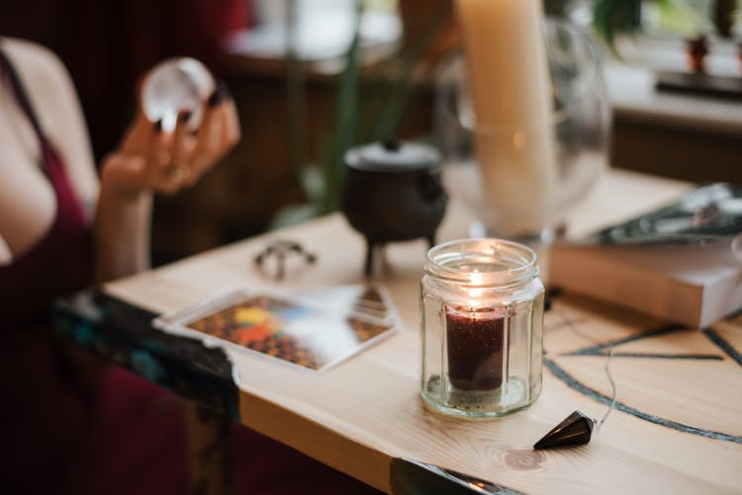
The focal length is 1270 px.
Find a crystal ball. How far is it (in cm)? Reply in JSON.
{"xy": [176, 91], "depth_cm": 104.7}
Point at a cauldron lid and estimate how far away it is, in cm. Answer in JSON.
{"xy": [393, 157], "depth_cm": 104.0}
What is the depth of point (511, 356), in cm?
85.1
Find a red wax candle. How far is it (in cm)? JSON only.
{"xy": [475, 347], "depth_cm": 84.0}
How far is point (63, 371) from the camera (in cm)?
118.9
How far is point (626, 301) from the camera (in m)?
0.980
